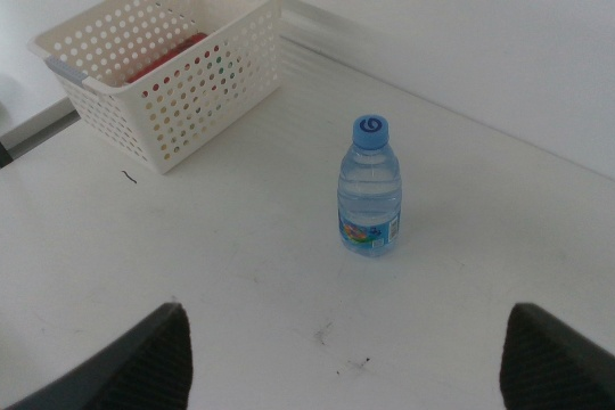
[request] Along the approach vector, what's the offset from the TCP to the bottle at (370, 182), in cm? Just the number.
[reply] 35
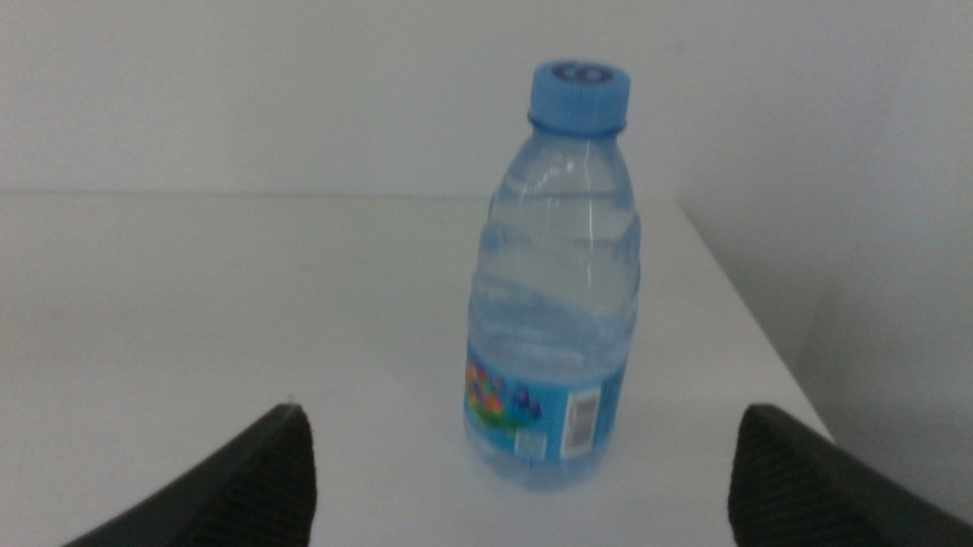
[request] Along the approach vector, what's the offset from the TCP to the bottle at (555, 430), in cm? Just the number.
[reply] 13
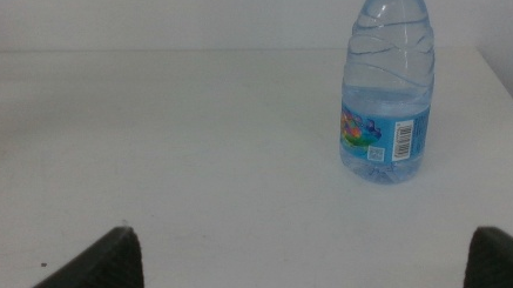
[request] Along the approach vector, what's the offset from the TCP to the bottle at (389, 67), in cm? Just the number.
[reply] 25
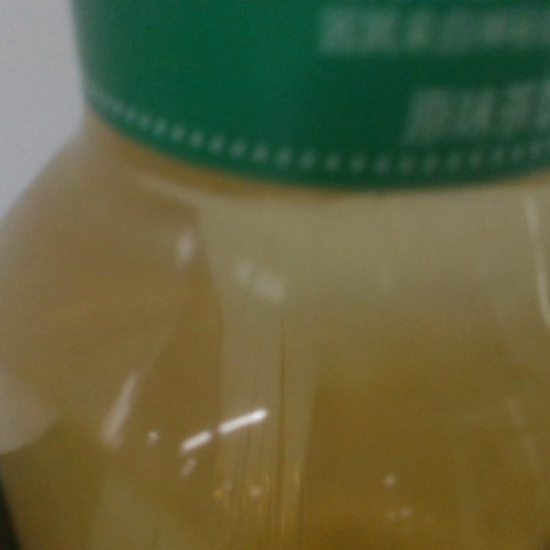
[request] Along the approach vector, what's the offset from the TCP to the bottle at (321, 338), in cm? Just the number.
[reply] 14
